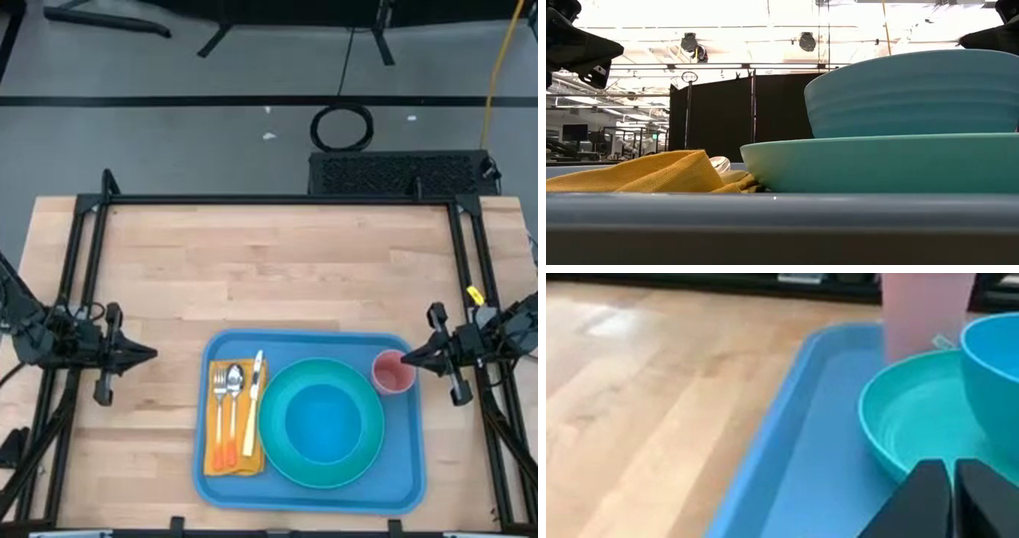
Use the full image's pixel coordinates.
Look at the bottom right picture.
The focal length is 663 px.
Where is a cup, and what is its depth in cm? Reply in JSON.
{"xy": [926, 296], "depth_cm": 51.9}
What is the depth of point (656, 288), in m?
0.78
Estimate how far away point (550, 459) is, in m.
0.43
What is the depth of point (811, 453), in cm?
44.8
